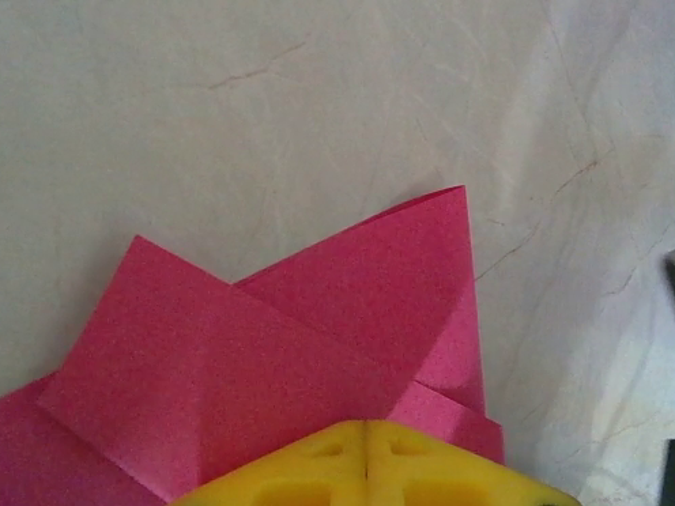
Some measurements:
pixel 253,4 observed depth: 71 mm.
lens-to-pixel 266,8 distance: 72 mm.
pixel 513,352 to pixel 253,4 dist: 100 mm.
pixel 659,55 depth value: 173 mm.
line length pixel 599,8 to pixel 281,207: 115 mm.
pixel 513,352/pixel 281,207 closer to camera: Pixel 281,207.
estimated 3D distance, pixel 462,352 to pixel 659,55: 135 mm.
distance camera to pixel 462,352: 111 mm.
